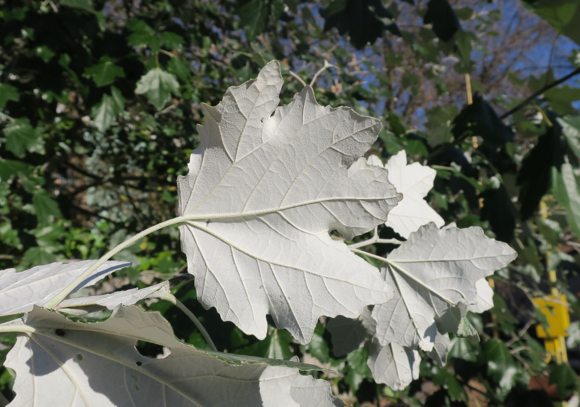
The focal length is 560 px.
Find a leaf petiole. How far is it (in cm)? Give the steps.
Position in the image: (110, 255)
Edge pixels: (44, 305), (190, 216)
Size in the image = √((190 − 44)² + (305 − 216)²) = 171 px
Real size ≈ 5.1 cm
Depth = focal length × real size / size in the image = 560 × 5.1 / 171 = 16.7 cm
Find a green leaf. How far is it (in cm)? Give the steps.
Position in the image: (538, 170)
Edge pixels: (522, 217), (555, 127)
Size in the image = √((555 − 522)² + (217 − 127)²) = 96 px
Real size ≈ 6.2 cm
Depth = focal length × real size / size in the image = 560 × 6.2 / 96 = 36.2 cm
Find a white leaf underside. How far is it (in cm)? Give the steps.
Position in the image: (140, 376)
Edge pixels: (7, 355), (339, 399)
Size in the image = √((339 − 7)² + (399 − 355)²) = 335 px
Real size ≈ 9.2 cm
Depth = focal length × real size / size in the image = 560 × 9.2 / 335 = 15.4 cm
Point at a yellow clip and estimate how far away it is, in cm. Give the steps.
Position in the image: (553, 316)
Edge pixels: (546, 350), (552, 294)
Size in the image = √((552 − 546)² + (350 − 294)²) = 56 px
Real size ≈ 6.9 cm
Depth = focal length × real size / size in the image = 560 × 6.9 / 56 = 69.0 cm
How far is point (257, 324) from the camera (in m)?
0.167
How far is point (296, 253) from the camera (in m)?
0.169
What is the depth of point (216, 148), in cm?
16.9
